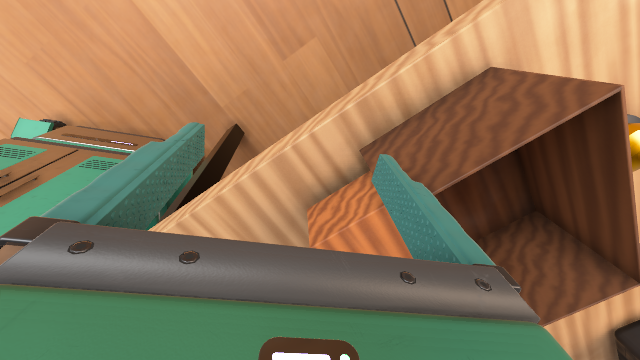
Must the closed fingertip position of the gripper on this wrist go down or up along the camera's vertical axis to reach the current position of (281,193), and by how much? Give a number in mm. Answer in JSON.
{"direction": "down", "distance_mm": 36}

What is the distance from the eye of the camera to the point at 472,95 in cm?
26.2

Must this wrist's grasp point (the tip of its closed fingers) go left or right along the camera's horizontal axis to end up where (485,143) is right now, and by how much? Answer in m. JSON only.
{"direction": "right", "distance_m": 0.141}

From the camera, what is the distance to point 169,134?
41.08 inches

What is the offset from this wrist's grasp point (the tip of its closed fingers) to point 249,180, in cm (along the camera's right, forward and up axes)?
(-6.3, 11.4, -2.0)

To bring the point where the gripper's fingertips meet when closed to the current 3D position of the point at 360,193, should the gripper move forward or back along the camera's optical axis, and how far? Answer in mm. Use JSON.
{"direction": "forward", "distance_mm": 76}

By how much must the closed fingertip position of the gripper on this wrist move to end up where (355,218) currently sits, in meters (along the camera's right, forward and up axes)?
(0.053, 0.050, -0.055)

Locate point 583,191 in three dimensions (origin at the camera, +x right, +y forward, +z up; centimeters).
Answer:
(24.9, 25.9, -1.1)

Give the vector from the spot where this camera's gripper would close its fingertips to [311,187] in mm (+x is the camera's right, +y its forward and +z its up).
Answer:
(9, 125, -28)

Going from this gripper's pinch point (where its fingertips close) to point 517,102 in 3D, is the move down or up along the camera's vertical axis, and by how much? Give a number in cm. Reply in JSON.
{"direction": "up", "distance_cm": 4.2}

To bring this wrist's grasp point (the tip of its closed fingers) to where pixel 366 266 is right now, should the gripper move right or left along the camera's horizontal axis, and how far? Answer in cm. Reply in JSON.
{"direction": "right", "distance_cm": 3.3}

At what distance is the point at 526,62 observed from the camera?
0.285 m

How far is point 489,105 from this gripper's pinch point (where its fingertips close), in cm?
17.2

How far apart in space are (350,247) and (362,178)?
3.10 inches

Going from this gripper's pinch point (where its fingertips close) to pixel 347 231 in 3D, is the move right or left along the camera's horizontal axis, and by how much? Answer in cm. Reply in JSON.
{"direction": "right", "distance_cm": 4.5}

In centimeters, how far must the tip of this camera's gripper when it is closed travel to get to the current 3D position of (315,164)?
11.3

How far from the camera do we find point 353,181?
0.309 m

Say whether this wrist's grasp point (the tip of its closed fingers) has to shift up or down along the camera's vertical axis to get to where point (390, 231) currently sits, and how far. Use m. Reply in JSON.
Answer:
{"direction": "down", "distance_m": 0.068}

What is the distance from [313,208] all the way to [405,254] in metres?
0.110

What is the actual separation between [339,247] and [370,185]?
71mm
